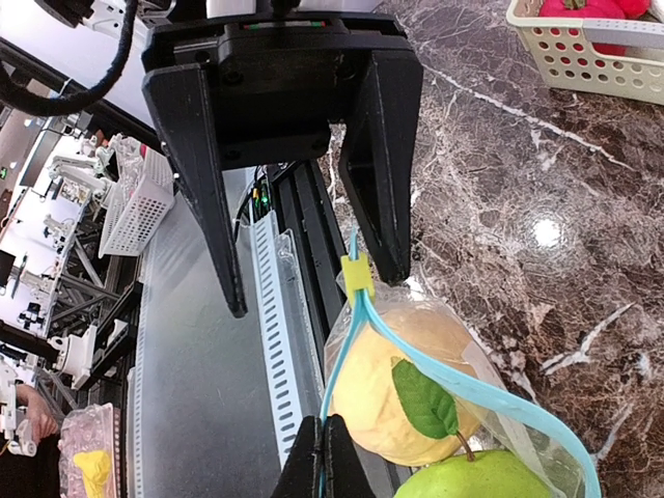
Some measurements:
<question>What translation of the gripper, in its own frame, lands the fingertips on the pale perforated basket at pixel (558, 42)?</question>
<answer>172 millimeters right, 143 millimeters up, 175 millimeters forward</answer>
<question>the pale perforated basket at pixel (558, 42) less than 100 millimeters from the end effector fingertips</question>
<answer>no</answer>
